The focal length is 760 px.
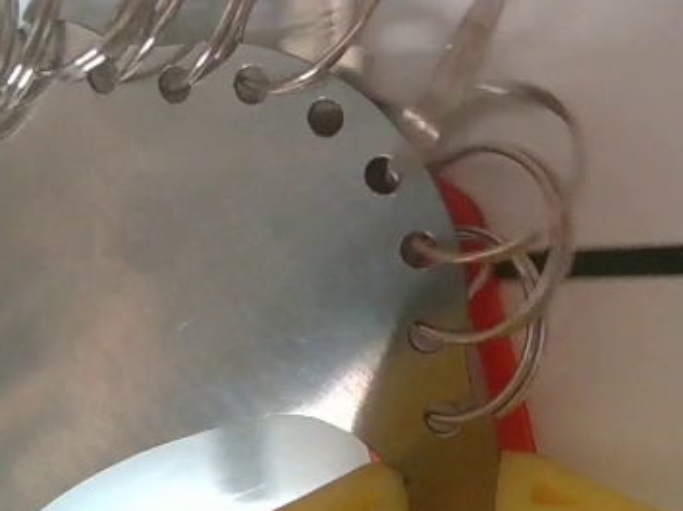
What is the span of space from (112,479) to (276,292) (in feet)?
0.125

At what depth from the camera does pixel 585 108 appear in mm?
88

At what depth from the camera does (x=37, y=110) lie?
0.340ft

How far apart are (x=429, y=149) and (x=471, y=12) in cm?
1.7

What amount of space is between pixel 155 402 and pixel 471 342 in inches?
1.75

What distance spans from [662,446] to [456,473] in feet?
0.087

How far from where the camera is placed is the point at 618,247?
90mm

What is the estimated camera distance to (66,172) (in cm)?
10.4

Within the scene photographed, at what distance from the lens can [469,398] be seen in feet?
0.305

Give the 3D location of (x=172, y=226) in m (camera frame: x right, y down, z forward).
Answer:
(-0.021, -0.004, 0.101)

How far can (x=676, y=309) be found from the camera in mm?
89

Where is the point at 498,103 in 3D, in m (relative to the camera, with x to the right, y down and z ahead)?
(0.019, -0.019, 0.091)

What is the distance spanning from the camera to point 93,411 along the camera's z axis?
11.0 cm

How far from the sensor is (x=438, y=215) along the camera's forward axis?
0.091m

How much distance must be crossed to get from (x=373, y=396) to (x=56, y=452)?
0.157ft

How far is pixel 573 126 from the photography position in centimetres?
8.9

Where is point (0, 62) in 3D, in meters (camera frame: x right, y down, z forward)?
(-0.044, -0.025, 0.104)

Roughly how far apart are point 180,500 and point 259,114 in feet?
0.180
